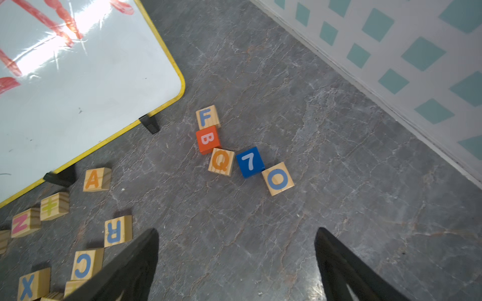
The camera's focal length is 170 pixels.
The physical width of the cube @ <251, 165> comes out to 1.2 in.
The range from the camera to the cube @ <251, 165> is 8.6 in.
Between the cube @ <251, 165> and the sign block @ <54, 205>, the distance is 11.5 in.
